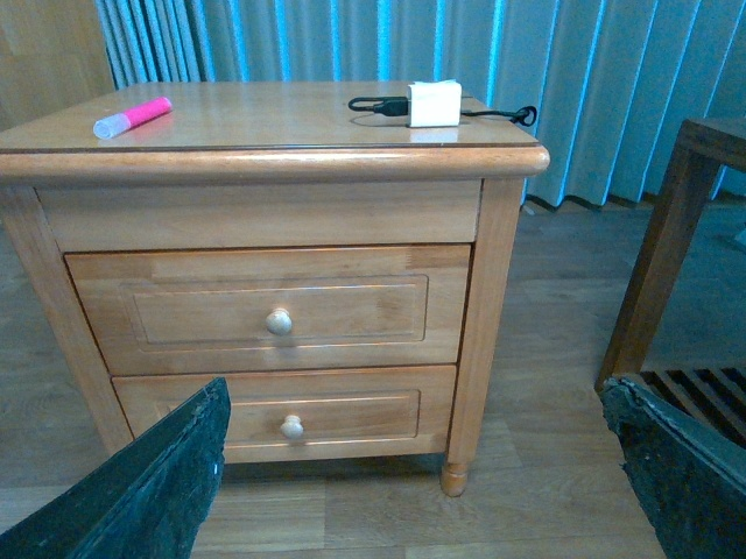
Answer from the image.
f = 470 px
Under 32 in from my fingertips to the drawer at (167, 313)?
Yes.
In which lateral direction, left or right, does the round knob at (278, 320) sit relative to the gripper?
Left.
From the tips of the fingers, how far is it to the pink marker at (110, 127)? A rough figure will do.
About 0.40 m.
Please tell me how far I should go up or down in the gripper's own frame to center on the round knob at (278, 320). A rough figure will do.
0.18 m down.
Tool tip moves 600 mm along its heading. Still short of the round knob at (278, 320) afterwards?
No.
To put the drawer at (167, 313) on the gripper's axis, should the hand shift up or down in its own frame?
Down.
